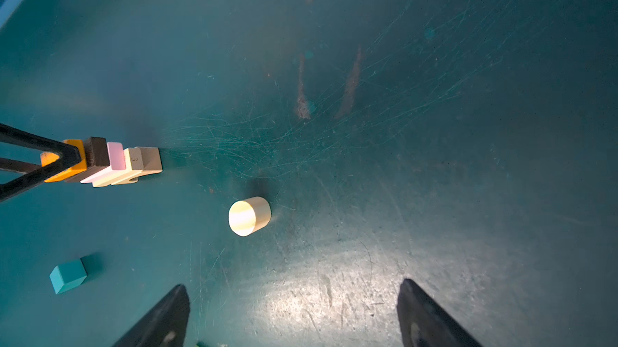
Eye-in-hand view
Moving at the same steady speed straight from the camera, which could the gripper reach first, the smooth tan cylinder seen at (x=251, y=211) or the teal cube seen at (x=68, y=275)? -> the smooth tan cylinder
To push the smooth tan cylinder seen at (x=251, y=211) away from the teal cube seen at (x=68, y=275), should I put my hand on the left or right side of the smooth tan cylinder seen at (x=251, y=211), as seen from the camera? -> left
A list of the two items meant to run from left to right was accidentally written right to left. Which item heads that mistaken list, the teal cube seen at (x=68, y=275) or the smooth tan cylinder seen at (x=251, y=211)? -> the smooth tan cylinder
